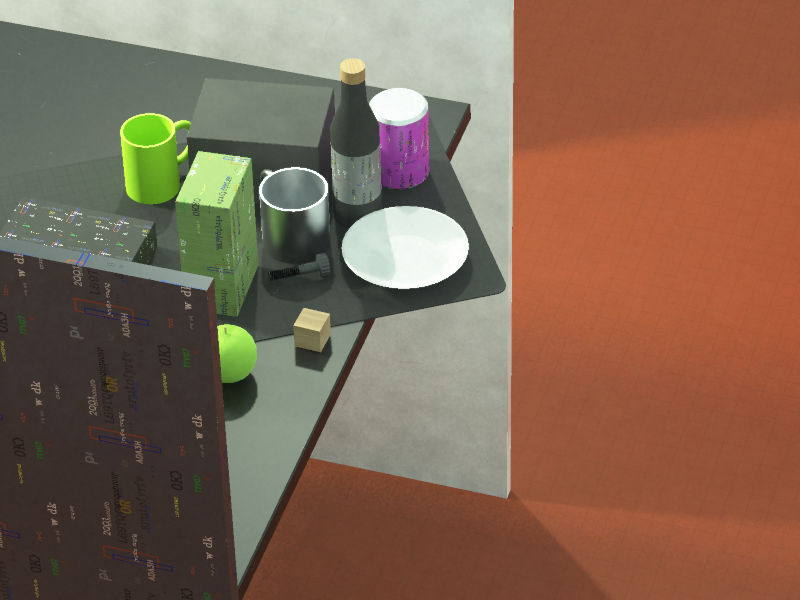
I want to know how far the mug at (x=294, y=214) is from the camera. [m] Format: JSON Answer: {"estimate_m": 3.7}
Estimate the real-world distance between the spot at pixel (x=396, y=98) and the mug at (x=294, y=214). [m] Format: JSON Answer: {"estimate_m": 0.2}
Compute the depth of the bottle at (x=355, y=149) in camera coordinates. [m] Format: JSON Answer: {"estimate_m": 3.8}
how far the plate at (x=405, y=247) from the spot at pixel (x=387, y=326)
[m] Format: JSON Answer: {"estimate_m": 0.8}
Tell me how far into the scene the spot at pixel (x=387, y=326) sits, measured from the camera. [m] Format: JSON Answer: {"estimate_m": 4.5}
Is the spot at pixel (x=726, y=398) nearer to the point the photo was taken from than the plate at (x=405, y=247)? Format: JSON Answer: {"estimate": false}
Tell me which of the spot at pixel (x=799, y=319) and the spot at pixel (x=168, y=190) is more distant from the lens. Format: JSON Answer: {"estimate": "spot at pixel (x=799, y=319)"}
